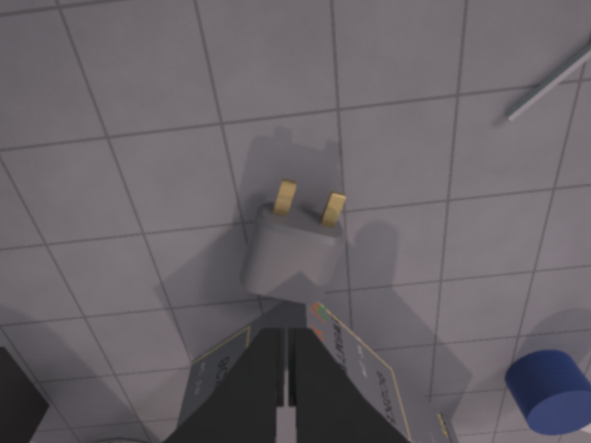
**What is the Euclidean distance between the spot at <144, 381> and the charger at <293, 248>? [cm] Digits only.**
15

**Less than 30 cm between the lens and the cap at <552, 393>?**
Yes

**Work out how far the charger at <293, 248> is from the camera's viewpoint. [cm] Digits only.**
17

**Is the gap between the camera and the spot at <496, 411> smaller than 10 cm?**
No

